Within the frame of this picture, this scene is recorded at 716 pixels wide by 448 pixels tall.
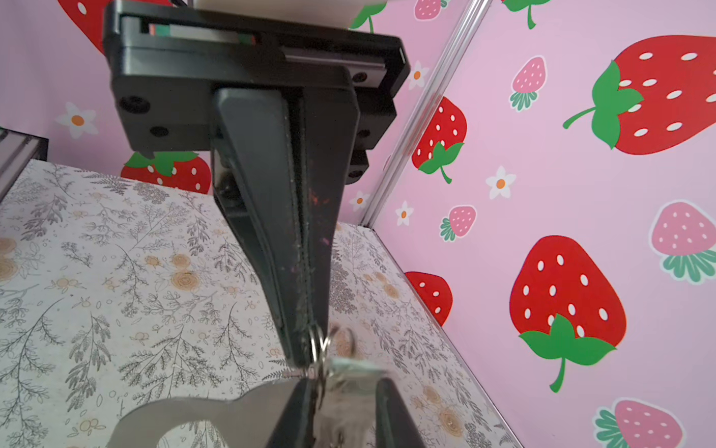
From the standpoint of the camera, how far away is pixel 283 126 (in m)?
0.101

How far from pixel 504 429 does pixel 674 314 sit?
11.15 inches

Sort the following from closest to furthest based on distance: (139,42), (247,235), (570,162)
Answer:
(139,42)
(247,235)
(570,162)

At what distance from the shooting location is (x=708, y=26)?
473 millimetres

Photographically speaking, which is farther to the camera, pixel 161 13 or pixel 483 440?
pixel 483 440

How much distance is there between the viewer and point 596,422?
0.513 meters

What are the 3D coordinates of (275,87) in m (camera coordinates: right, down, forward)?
(-0.026, -0.040, 0.103)

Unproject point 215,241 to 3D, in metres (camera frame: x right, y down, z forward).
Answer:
(-0.251, 0.027, 0.592)

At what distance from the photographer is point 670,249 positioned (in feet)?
1.558

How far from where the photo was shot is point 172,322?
1.409 ft

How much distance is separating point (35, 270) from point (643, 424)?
0.784 metres

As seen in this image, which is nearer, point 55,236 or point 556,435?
point 55,236

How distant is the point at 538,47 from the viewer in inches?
26.13

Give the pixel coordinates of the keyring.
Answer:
(319,348)

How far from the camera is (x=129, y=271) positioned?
0.459m

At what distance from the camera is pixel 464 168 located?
0.764m

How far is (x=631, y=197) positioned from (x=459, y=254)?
0.306m

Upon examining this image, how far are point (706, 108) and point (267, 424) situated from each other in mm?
641
